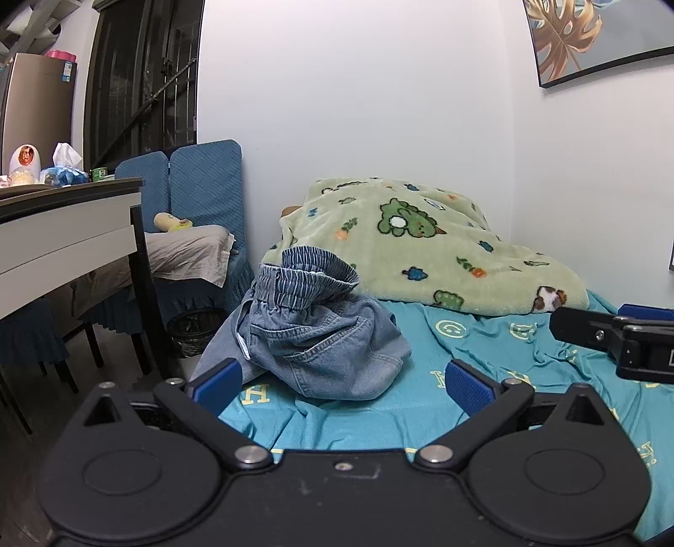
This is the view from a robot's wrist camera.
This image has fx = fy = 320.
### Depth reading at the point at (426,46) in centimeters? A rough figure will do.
105 cm

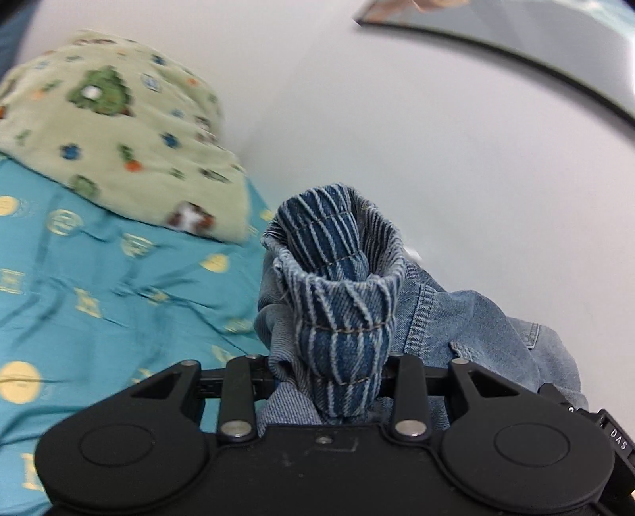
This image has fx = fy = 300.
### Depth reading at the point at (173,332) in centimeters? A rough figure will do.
40 cm

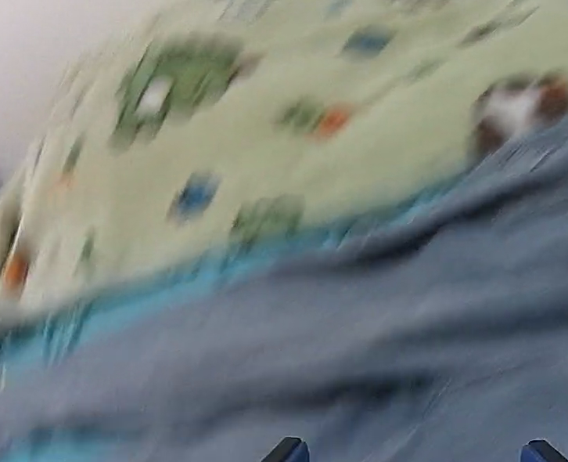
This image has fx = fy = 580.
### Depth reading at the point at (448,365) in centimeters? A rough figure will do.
29 cm

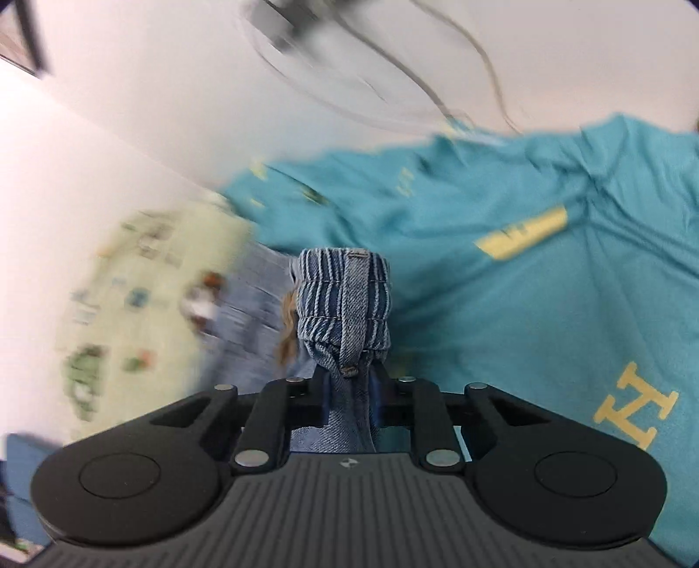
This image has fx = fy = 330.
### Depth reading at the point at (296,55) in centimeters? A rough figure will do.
31 cm

